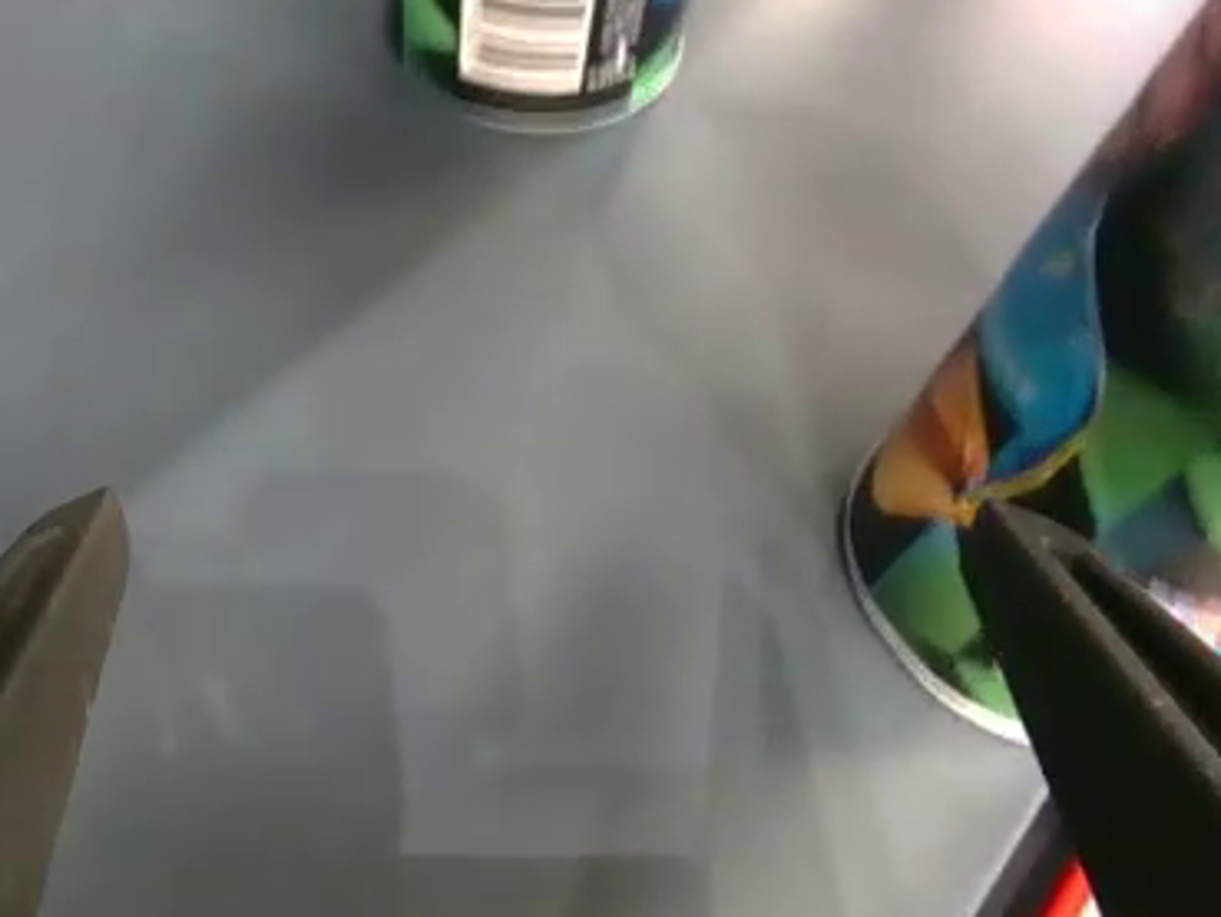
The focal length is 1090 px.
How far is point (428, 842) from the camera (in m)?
0.163
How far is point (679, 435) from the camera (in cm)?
19.8
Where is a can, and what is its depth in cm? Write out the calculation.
Pixel: (550, 44)
Opposite edges: (392, 49), (683, 49)
Apparent span = 683 − 392 = 291 px
True span ≈ 6.0 cm
Depth = focal length × true span / apparent span = 1090 × 6.0 / 291 = 22.5 cm
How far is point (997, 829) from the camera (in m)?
0.167
